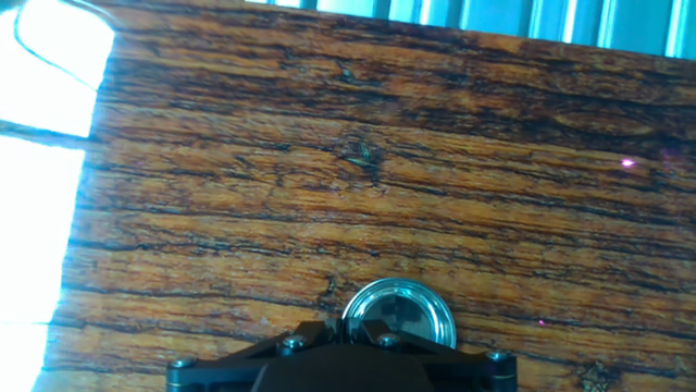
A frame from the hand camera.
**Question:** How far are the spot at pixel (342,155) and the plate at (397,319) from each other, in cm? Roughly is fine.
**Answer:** 9cm.

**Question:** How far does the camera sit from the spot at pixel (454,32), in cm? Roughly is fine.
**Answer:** 27cm.

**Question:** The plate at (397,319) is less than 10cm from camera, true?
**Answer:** Nope.

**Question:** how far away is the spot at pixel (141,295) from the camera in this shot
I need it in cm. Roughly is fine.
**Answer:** 27cm.

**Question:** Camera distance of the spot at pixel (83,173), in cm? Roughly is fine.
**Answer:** 27cm.

